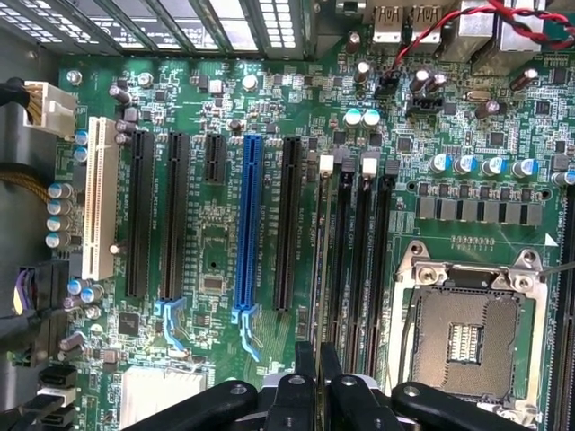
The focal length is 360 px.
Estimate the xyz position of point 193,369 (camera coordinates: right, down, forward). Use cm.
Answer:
(-5.2, 8.4, 19.8)

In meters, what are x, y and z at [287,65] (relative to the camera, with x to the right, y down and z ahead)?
(0.000, -0.083, 0.189)

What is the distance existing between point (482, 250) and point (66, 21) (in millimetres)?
232

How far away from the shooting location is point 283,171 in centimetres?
18.3

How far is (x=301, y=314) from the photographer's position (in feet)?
0.629

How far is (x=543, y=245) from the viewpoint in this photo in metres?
0.179

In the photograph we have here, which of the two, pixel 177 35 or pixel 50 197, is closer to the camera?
pixel 177 35

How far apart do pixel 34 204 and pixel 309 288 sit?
0.520ft

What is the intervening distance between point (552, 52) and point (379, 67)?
8.6cm

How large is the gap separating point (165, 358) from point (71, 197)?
0.106 metres

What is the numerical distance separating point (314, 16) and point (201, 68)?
0.068 meters

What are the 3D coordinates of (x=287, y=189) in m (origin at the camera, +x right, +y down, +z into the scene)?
(0.001, -0.016, 0.184)

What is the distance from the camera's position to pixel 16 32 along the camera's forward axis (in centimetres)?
17.6

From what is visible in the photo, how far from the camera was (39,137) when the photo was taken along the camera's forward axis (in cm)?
19.4

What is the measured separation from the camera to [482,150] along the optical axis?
18.1 centimetres

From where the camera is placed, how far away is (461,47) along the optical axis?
165mm

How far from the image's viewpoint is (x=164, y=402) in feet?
0.635

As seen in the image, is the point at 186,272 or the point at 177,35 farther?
the point at 186,272

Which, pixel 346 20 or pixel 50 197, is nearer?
pixel 346 20

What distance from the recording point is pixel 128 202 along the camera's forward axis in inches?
7.79

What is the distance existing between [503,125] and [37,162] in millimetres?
251
